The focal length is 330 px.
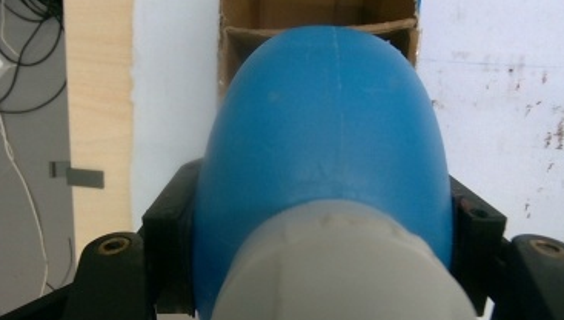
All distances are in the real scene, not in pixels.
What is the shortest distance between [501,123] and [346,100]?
0.324 metres

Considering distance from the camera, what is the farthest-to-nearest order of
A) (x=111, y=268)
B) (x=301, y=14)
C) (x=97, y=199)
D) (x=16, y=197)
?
(x=16, y=197)
(x=97, y=199)
(x=301, y=14)
(x=111, y=268)

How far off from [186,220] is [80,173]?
1.192 ft

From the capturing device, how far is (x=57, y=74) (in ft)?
3.115

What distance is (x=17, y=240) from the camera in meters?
1.063

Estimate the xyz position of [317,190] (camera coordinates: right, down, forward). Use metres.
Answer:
(0.007, 0.006, 0.068)

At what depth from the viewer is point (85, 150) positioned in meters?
0.369

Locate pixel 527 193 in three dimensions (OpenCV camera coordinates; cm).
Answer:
(24.7, 3.3, 33.9)

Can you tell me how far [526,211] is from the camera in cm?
34.3

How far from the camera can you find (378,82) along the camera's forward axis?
0.078 m

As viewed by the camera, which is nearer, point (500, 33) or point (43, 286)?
point (500, 33)

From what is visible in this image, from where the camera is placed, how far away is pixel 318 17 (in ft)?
1.029

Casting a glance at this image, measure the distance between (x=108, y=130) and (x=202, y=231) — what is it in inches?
13.37

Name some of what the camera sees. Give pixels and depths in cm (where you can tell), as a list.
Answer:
- grey cap (340, 280)
- blue bottle (325, 151): 7.0 cm

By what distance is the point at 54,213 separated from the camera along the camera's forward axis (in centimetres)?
103.7

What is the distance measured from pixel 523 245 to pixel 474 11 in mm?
316

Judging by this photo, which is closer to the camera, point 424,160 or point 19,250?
point 424,160

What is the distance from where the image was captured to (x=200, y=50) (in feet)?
1.088
